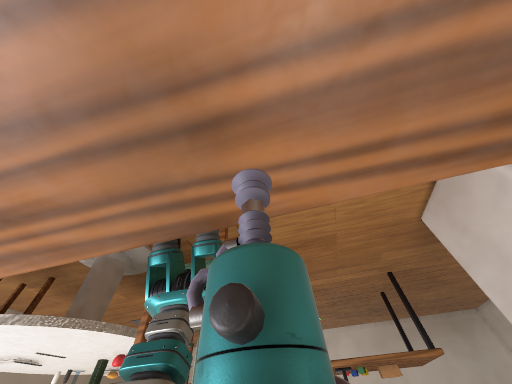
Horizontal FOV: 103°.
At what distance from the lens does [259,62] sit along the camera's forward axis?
15.7 centimetres

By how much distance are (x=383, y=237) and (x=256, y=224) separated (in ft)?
7.40

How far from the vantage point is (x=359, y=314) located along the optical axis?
3487 mm

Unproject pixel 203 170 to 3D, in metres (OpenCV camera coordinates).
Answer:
(-0.058, -0.024, 0.223)

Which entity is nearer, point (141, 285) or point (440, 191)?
point (440, 191)

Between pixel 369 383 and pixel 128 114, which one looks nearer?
pixel 128 114

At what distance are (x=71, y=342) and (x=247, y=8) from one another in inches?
66.56

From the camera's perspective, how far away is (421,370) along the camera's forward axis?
10.710 ft

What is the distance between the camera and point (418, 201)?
1.62 m

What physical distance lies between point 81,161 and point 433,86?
1.118 ft

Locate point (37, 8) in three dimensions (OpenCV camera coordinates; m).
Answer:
(-0.142, -0.119, 0.131)

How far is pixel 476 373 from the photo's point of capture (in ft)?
10.14

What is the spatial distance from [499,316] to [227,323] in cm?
535.0

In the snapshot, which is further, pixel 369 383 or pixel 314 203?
pixel 369 383

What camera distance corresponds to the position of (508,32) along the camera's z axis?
6.03 inches

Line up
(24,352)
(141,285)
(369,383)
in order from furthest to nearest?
(369,383)
(141,285)
(24,352)

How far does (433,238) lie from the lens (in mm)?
1999

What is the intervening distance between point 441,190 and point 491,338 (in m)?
3.98

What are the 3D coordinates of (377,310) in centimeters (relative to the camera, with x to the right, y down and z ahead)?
(204.2, 199.2, 339.4)

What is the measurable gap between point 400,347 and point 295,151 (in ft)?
16.29

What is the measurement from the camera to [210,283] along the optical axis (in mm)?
69

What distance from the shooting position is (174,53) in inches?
5.94

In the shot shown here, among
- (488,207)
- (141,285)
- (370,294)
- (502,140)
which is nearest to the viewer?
(502,140)
